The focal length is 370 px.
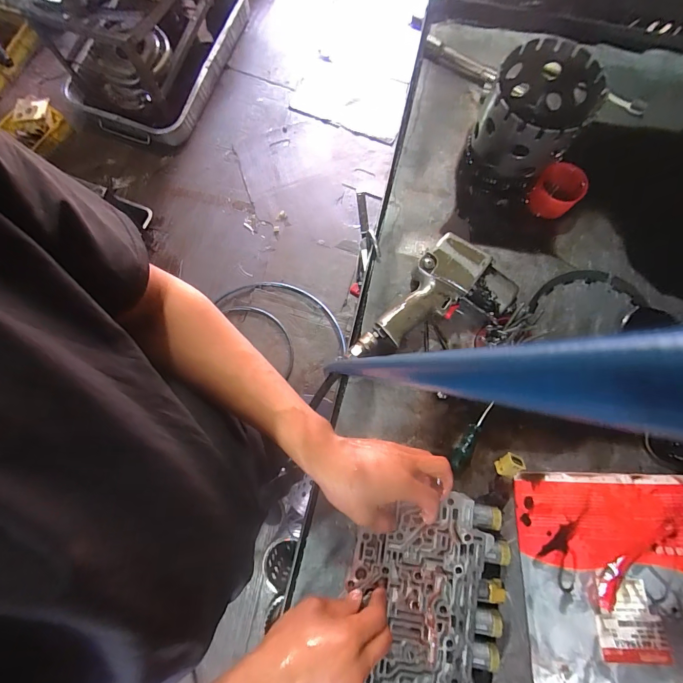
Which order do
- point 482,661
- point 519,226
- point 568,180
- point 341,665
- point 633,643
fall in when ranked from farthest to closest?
point 519,226
point 568,180
point 633,643
point 482,661
point 341,665

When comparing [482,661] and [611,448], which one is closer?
[482,661]

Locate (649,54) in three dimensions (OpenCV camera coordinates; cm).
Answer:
(54.3, -50.7, 64.6)

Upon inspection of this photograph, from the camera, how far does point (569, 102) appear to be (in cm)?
49.1

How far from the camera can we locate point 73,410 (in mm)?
193

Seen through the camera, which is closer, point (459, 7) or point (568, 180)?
point (568, 180)

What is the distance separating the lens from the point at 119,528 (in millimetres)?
209

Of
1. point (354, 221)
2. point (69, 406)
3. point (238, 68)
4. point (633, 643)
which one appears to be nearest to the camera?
point (69, 406)

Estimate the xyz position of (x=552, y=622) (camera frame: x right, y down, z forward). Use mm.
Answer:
(269, 358, 468)

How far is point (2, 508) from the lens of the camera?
15.9 centimetres

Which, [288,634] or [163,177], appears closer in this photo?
[288,634]

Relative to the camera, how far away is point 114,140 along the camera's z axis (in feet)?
5.461

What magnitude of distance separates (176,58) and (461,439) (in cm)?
219.2

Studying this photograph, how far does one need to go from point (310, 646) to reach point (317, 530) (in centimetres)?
17.4

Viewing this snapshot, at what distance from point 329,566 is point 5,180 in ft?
1.657

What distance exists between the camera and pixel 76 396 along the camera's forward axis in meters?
0.196

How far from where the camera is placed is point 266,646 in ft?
1.028

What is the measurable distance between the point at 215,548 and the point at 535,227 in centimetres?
64.7

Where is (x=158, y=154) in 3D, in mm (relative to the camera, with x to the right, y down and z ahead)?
(-815, -833, 1633)

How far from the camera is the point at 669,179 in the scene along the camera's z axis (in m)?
0.665

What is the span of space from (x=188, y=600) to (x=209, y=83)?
209.8 cm

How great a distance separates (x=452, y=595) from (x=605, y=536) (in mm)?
250

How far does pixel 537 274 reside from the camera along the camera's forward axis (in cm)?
56.7
